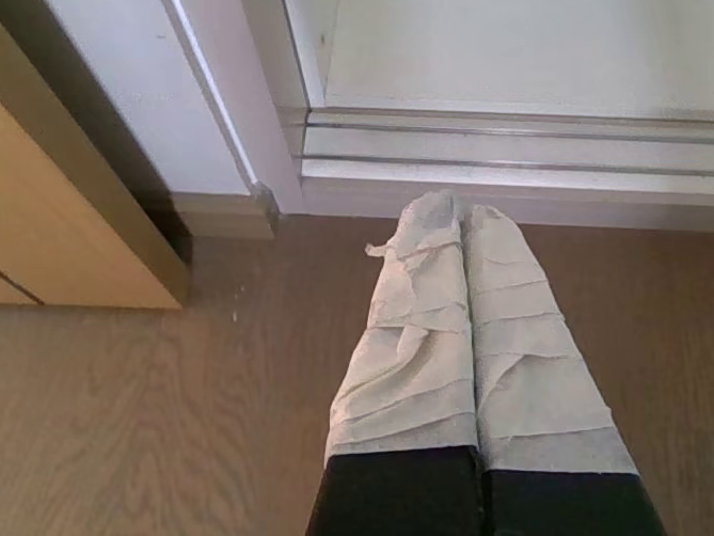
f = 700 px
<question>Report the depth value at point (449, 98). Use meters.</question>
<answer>0.792 meters</answer>
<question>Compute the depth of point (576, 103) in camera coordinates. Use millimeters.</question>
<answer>777 millimeters</answer>
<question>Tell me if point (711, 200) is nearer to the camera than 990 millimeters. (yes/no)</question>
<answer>Yes</answer>
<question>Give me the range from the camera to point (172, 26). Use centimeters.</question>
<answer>50.9 centimeters</answer>
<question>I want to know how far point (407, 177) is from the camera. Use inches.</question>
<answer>29.7 inches</answer>
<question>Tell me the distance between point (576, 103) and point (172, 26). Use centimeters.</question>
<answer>47.0 centimeters</answer>
